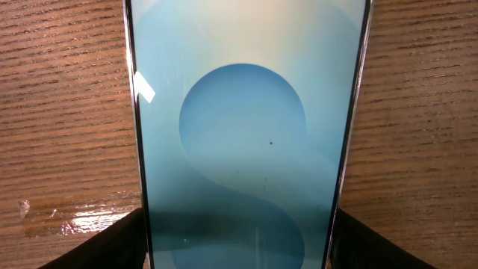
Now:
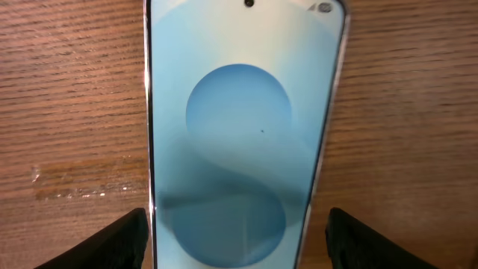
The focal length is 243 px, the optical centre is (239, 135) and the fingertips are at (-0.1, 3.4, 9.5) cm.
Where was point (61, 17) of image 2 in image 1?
[46, 43]
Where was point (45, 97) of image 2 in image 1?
[31, 129]
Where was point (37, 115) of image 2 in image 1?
[24, 148]
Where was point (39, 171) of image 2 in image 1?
[28, 207]
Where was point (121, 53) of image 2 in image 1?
[111, 80]
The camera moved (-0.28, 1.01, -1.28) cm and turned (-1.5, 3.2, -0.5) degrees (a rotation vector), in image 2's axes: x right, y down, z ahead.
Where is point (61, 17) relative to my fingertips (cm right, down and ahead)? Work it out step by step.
In image 1: (46, 43)
Lens distortion: small
Without the rotation = (46, 43) rotated by (1.5, -3.2, 0.5) degrees = (21, 29)
Shift in x = 21 - 61 = -40 px
Pixels from centre = 21 - 239 = -218 px
Depth = (focal length × move right - pixels from centre × move ahead) / shift = (243 × (-0.28) - (-218) × (-1.28)) / (-40) = (-68.04 - 279.04) / (-40) = -347.08 / (-40) = 8.7 cm
Right of the camera = (x - centre x) × depth / focal length = (61 - 239) × 8.7 / 243 = -6.4 cm
Down from the camera = (y - centre y) × depth / focal length = (17 - 135) × 8.7 / 243 = -4.2 cm
From the fingertips = (right, down, depth) - fingertips = (-6.4, -4.2, 8.7) - (-0.1, 3.4, 9.5) = (-6.3, -7.6, -0.8) cm
Between the fingers? no
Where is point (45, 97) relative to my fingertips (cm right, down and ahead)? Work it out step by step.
In image 1: (31, 129)
Lens distortion: small
Without the rotation = (31, 129) rotated by (1.5, -3.2, 0.5) degrees = (6, 120)
Shift in x = 6 - 45 = -39 px
Pixels from centre = 6 - 239 = -233 px
Depth = (focal length × move right - pixels from centre × move ahead) / shift = (243 × (-0.28) - (-233) × (-1.28)) / (-39) = (-68.04 - 298.24) / (-39) = -366.28 / (-39) = 9.4 cm
Right of the camera = (x - centre x) × depth / focal length = (45 - 239) × 9.4 / 243 = -7.5 cm
Down from the camera = (y - centre y) × depth / focal length = (97 - 135) × 9.4 / 243 = -1.5 cm
From the fingertips = (right, down, depth) - fingertips = (-7.5, -1.5, 9.4) - (-0.1, 3.4, 9.5) = (-7.4, -4.9, -0.1) cm
Between the fingers? no
